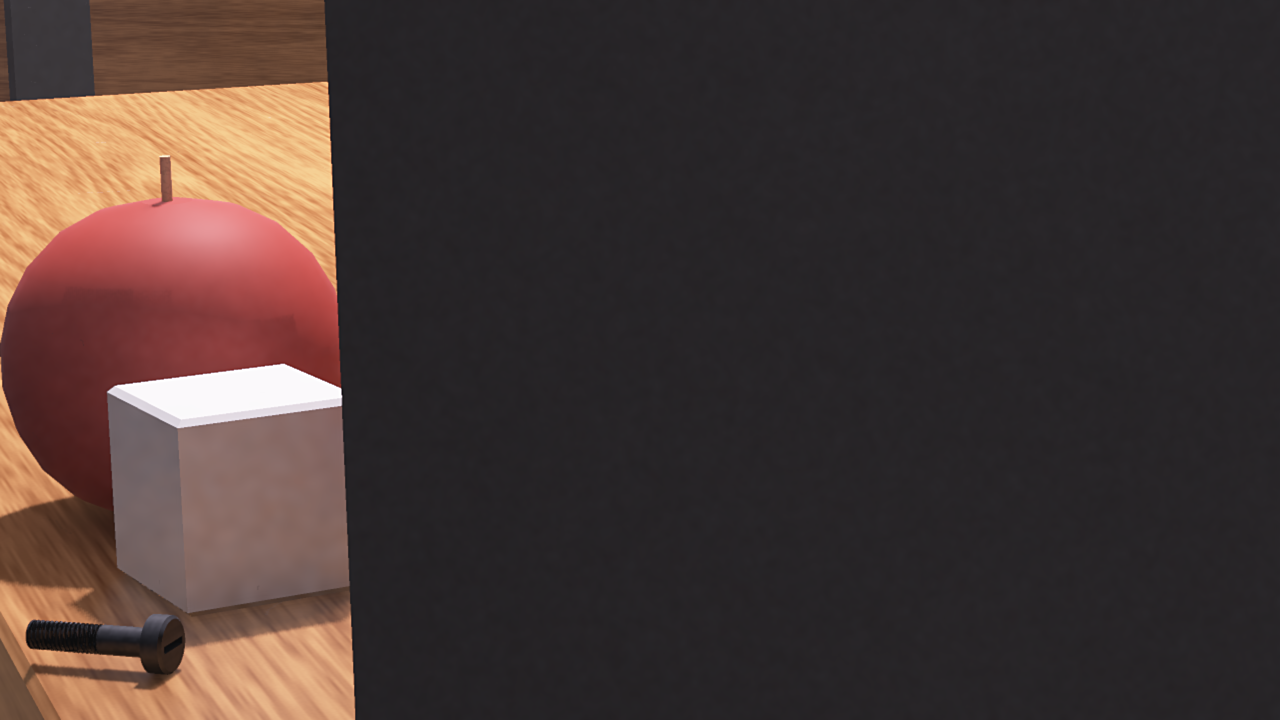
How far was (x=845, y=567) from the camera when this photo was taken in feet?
1.06

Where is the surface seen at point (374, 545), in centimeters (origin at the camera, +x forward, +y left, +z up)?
(35.8, 3.0, -2.1)

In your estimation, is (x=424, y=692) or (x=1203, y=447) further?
(x=424, y=692)

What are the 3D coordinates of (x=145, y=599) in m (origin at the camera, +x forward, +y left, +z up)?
(0.653, 0.103, -0.050)

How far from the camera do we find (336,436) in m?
0.65

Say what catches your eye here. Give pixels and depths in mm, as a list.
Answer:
- cube (230, 488): 638 mm

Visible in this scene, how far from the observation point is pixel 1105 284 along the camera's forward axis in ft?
0.99

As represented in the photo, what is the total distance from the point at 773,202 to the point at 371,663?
79 millimetres

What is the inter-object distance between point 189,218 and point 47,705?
0.15 meters

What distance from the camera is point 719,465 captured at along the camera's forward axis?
331 millimetres

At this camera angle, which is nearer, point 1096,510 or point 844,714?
point 1096,510

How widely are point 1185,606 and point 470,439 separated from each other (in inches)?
3.35

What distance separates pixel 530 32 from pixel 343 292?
4.0cm

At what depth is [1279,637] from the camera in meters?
0.30

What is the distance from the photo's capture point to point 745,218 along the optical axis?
1.061 feet

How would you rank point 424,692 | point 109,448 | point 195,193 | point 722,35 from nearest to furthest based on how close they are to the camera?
point 722,35
point 424,692
point 109,448
point 195,193

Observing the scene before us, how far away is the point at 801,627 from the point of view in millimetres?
329

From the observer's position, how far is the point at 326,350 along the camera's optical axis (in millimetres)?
702
